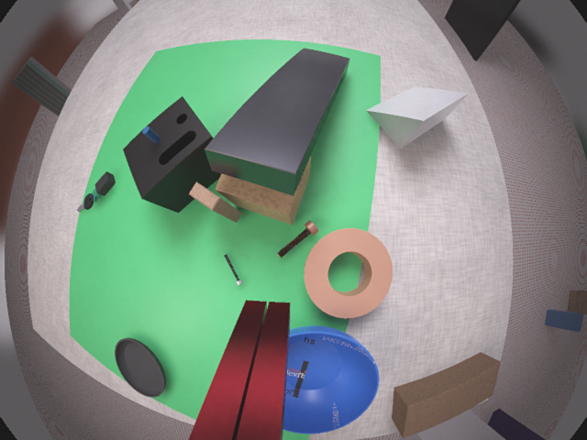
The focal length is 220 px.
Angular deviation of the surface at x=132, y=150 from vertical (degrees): 90°
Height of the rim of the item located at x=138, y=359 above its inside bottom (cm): 0.9 cm
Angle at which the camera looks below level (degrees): 80°
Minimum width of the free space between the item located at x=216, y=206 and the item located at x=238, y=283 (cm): 2.6 cm
